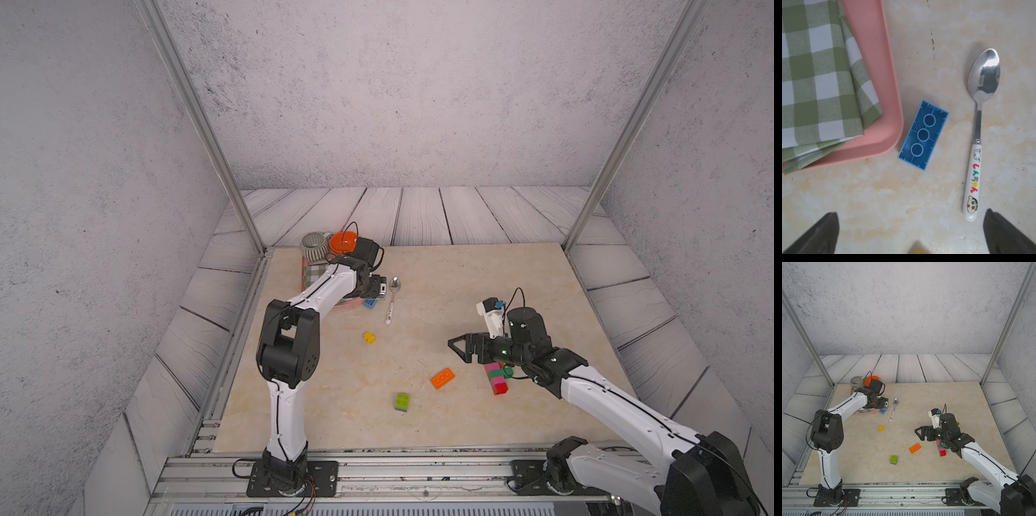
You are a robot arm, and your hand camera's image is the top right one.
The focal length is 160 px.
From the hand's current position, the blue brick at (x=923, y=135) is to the right.
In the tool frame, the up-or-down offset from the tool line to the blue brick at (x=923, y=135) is 0.4 cm up.
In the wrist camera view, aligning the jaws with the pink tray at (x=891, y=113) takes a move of 1.9 cm left and 1.7 cm up.
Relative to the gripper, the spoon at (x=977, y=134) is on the right.
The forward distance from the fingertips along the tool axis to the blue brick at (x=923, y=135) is 8.4 cm.
